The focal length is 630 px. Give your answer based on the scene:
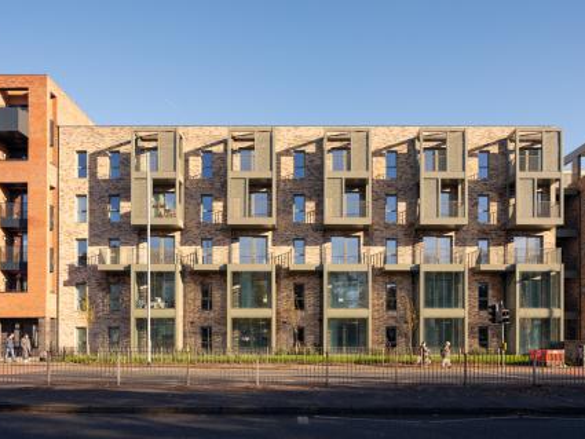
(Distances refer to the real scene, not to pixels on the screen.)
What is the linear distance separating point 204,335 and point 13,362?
38.4ft

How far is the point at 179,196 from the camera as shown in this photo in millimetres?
42271

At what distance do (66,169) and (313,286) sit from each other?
60.8 feet

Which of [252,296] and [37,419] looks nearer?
[37,419]

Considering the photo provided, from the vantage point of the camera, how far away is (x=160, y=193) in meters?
43.3

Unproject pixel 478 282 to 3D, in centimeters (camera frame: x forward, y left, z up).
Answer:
(4253, -1267, -432)

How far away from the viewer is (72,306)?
43.3 m

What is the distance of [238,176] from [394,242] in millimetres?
11453

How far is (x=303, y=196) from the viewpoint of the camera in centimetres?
4347

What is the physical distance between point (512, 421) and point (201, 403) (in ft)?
24.1

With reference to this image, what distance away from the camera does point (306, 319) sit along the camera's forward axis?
42.7 meters

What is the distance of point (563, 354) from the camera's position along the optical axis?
33.0 meters

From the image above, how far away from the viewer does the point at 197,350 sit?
41758mm

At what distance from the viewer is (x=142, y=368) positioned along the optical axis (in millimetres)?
30528

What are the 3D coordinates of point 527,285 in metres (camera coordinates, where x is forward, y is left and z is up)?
(41.08, -15.57, -4.37)

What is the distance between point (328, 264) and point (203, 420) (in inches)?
1105

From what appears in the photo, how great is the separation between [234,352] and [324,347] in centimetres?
576

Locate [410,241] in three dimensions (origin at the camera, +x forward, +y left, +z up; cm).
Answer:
(4297, -811, -151)

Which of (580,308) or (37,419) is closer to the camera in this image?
(37,419)

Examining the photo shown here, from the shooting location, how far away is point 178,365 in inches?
1284

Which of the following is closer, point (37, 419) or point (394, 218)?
point (37, 419)
